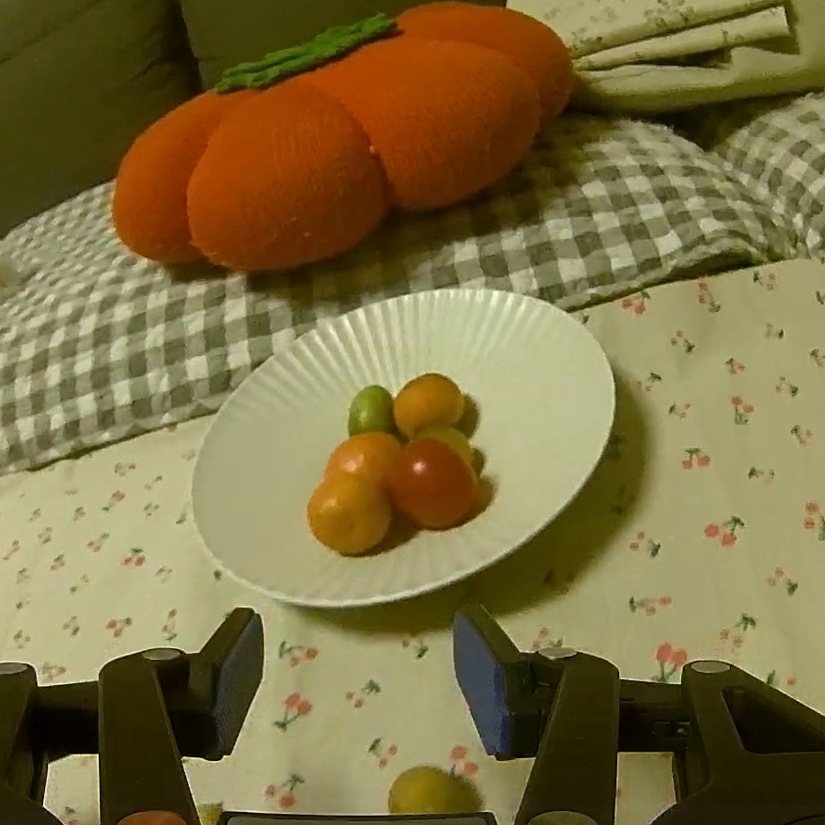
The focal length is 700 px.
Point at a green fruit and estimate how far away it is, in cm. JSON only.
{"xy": [370, 413], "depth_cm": 36.1}
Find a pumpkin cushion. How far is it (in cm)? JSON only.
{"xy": [412, 113], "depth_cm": 37.8}
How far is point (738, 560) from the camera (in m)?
0.26
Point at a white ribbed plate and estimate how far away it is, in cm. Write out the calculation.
Pixel: (537, 376)
Edges: (194, 524), (610, 369)
Apparent size = sqrt((610 - 194)**2 + (524 - 369)**2) = 444 px
Physical size ~ 20.8 cm
Distance = focal length * physical size / apparent size = 700 * 20.8 / 444 = 32.8 cm
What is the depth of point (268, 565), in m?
0.30
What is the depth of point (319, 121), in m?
0.39
